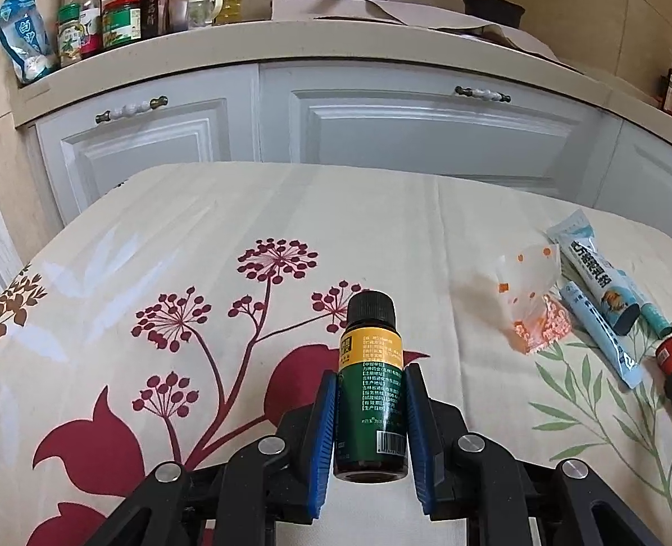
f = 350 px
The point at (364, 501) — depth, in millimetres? 116 mm.
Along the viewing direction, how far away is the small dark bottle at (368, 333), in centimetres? 11.8 cm.
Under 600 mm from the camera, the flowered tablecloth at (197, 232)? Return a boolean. True
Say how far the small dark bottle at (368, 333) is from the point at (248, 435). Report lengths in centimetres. 7.7 cm.
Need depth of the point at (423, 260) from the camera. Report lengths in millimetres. 243 mm.
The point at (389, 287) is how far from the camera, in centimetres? 22.0 cm.
